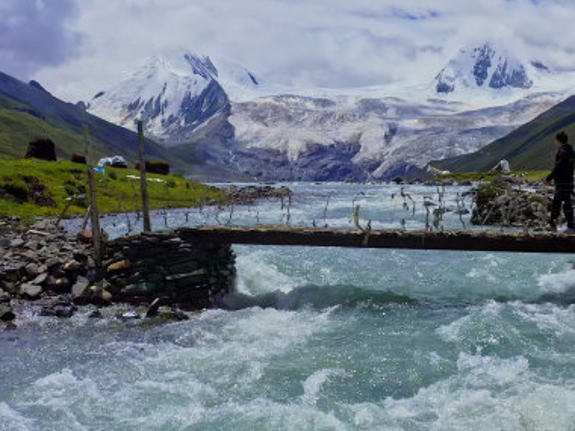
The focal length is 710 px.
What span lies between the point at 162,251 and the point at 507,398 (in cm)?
1391

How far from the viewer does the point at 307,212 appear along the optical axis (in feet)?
219

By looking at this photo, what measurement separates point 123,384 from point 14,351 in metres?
4.51

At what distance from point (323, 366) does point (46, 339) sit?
8091 millimetres

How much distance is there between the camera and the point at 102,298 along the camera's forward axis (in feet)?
78.2

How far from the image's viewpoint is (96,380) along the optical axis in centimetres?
1629

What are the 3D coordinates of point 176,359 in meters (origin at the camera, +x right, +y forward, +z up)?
(-2.72, 17.77, -3.58)

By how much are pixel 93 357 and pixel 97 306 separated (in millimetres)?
5729

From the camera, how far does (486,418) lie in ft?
42.2

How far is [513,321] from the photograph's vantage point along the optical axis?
785 inches

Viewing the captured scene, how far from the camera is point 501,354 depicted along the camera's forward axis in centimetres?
1687

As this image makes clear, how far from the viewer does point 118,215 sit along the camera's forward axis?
52.9 metres

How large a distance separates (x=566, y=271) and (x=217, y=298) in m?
14.0

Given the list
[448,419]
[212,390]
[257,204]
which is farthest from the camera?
[257,204]

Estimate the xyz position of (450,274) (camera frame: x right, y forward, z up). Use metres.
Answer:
(6.62, 28.16, -2.40)

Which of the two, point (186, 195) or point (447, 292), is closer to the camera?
point (447, 292)

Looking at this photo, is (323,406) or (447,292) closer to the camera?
(323,406)

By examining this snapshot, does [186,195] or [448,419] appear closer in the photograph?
[448,419]

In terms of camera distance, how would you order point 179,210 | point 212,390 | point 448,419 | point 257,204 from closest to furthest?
1. point 448,419
2. point 212,390
3. point 179,210
4. point 257,204

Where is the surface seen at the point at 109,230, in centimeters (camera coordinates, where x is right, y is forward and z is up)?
(-1008, 4164, -91)

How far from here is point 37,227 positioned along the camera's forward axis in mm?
39089

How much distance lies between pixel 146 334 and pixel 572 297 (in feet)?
45.7

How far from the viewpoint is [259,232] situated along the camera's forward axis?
24625 mm
